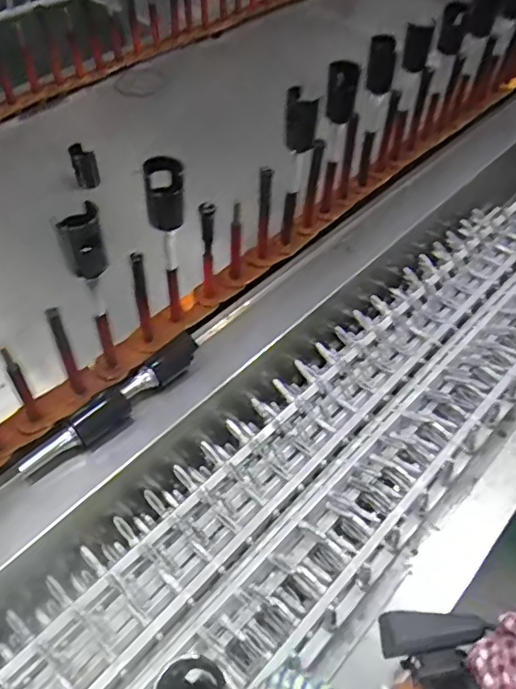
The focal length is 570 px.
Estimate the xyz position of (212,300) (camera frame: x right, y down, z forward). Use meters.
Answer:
(-0.061, -0.059, 0.760)

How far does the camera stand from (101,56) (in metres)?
1.138

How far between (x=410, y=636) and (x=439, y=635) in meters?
0.021

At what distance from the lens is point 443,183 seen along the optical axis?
3.299ft

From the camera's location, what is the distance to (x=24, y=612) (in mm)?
612

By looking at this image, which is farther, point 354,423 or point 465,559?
point 465,559

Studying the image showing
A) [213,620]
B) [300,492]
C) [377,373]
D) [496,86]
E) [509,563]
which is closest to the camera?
[213,620]

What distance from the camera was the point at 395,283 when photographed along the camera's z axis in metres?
0.958

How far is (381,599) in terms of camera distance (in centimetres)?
71.5

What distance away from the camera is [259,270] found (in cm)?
82.7

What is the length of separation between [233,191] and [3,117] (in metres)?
0.561

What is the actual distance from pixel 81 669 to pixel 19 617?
0.089 meters

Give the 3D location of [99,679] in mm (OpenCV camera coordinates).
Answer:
(-158, 333, 562)

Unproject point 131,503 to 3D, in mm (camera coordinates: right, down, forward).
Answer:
(-155, 194, 694)

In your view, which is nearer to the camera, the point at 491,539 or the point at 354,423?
the point at 354,423

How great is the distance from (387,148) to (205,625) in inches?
29.56

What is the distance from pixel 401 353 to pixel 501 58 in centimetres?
63.2

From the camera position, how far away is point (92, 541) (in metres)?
0.661

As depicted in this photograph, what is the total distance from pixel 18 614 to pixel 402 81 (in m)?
0.864

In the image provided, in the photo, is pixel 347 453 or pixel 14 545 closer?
pixel 14 545

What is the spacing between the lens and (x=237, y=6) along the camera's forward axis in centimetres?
134.9

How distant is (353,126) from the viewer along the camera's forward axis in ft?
2.662

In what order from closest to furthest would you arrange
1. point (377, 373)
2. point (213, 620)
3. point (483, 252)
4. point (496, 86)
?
point (213, 620) → point (377, 373) → point (483, 252) → point (496, 86)
